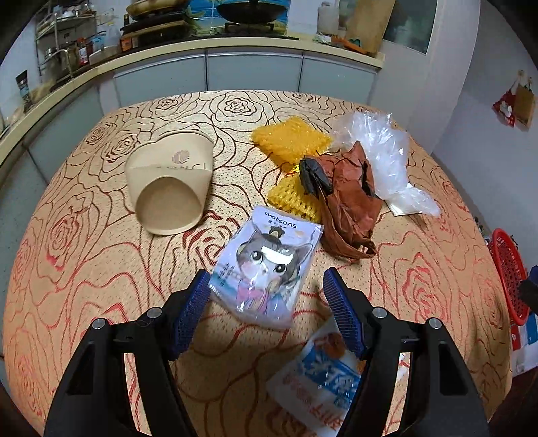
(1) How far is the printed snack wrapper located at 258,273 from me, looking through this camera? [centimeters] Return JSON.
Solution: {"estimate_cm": 11.6}
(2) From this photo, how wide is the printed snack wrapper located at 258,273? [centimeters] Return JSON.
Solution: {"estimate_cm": 5.2}
